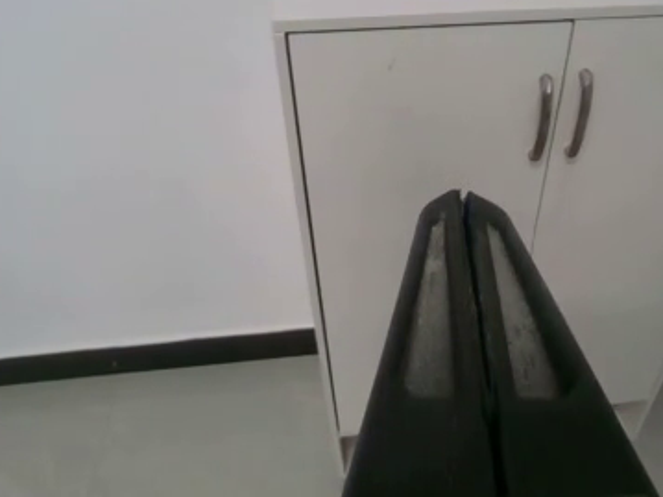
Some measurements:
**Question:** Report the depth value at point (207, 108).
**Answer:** 76.3cm

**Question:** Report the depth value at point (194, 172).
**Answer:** 82.6cm

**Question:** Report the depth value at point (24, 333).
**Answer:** 101.7cm

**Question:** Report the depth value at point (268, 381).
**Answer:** 104.8cm

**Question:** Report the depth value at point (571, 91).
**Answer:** 48.5cm

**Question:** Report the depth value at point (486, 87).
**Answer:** 47.6cm

